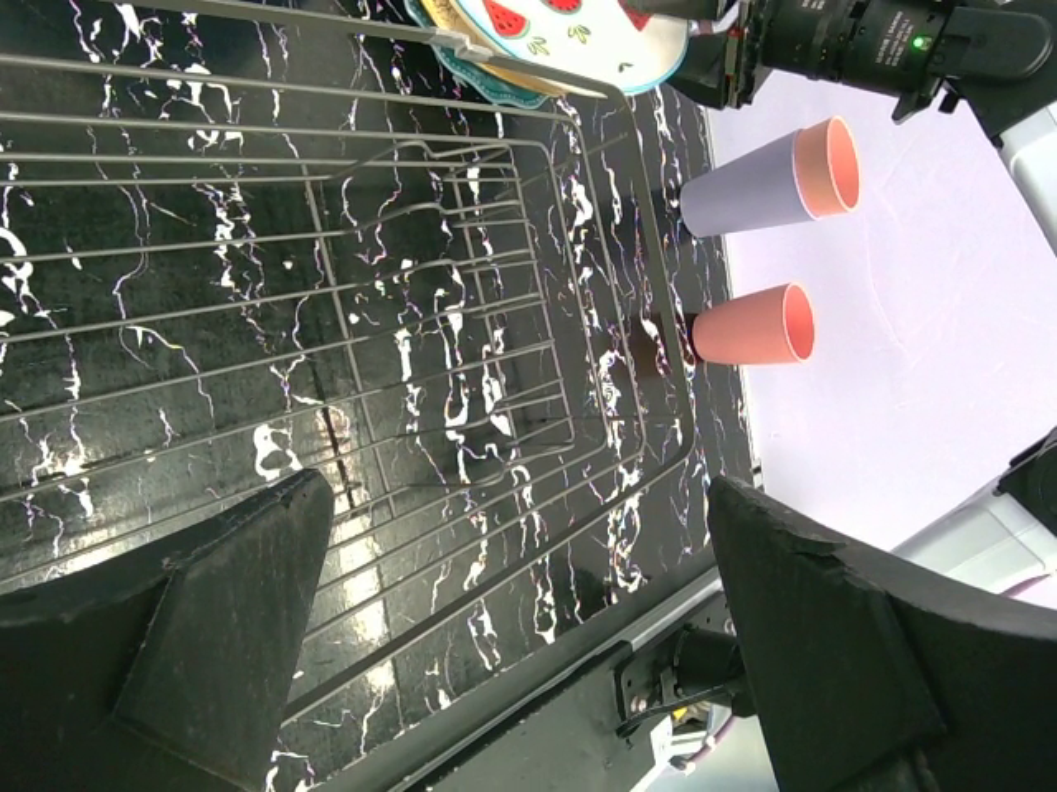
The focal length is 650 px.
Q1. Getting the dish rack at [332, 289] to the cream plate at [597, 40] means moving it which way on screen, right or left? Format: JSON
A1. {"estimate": "right"}

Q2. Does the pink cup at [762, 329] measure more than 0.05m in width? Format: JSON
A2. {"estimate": true}

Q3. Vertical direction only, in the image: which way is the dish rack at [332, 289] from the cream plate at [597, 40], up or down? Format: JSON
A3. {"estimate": "down"}

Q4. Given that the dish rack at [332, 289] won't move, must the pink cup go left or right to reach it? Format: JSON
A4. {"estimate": "left"}

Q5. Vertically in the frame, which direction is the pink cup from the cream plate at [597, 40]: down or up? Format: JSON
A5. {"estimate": "down"}

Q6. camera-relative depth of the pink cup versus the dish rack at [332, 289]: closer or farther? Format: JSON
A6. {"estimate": "farther"}

